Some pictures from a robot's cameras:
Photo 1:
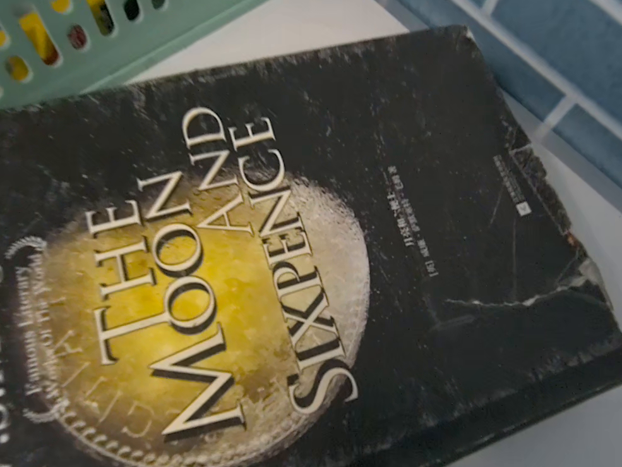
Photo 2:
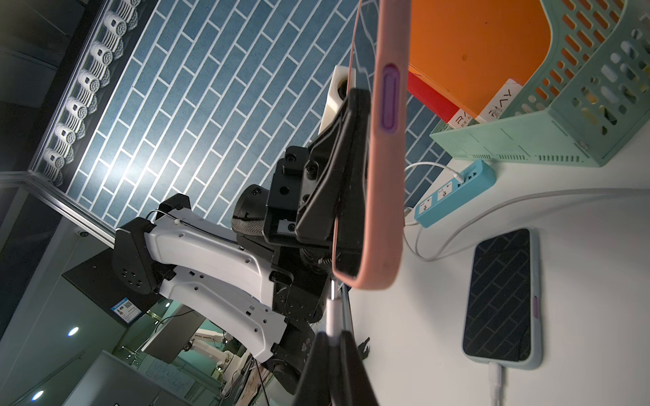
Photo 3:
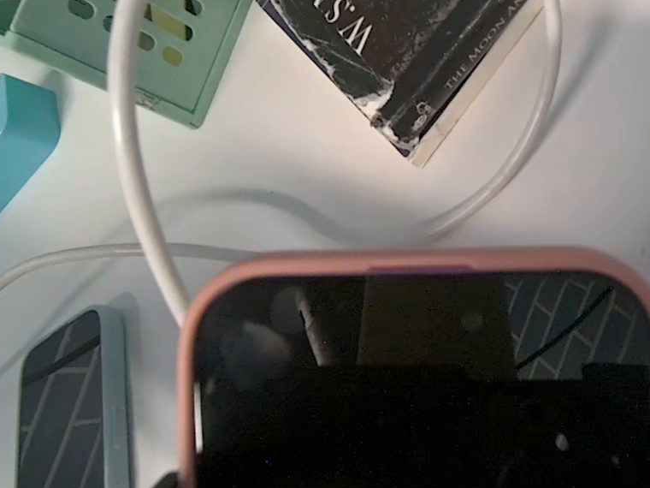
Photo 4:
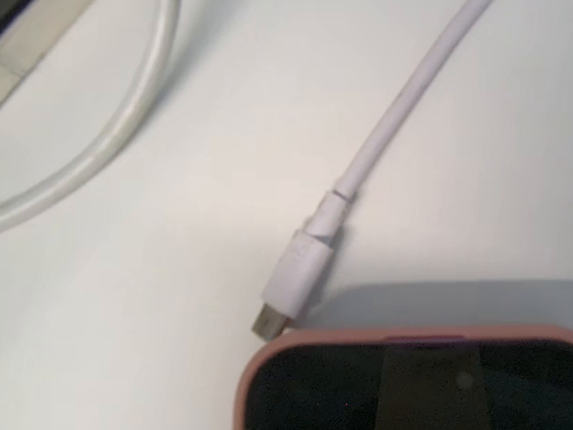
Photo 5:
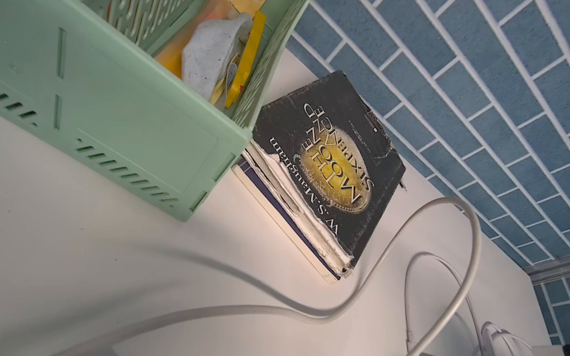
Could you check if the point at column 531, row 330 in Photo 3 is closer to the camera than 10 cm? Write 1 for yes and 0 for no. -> 1
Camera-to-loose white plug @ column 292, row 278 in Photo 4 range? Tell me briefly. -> 10.8 cm.
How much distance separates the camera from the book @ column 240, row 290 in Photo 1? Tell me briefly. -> 14.3 cm or so.
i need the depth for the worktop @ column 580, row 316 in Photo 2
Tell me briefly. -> Around 18.7 cm.
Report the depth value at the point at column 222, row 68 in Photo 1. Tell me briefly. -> Approximately 17.7 cm.
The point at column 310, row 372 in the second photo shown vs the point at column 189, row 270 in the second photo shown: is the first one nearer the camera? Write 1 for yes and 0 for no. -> 1
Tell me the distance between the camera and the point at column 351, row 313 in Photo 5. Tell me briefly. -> Roughly 25.1 cm.
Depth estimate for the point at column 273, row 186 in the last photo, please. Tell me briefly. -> Roughly 24.7 cm from the viewpoint.
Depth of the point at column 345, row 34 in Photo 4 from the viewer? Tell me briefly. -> Close to 12.0 cm.
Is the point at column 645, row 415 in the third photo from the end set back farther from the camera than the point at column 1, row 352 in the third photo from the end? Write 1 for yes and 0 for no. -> 0
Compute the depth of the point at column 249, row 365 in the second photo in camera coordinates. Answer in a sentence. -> It's about 95.6 cm away.
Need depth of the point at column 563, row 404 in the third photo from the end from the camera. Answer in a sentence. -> I'd say 7.5 cm.
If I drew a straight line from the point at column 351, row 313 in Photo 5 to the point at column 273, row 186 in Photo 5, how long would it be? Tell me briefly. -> Close to 12.8 cm.
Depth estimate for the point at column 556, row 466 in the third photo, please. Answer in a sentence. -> I'd estimate 7.6 cm.
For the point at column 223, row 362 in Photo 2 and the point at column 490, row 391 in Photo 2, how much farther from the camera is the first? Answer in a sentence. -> Depth difference is 92.8 cm.
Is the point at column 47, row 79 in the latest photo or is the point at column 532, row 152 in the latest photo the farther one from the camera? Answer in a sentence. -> My answer is the point at column 532, row 152 in the latest photo.
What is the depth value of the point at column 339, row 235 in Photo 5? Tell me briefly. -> 24.6 cm, roughly.
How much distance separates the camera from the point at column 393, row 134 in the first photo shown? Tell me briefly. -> 17.6 cm, roughly.
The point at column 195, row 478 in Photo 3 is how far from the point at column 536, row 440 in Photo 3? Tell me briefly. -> About 4.6 cm apart.
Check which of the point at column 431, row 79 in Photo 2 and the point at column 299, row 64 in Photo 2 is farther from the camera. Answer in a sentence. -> The point at column 299, row 64 in Photo 2 is farther.
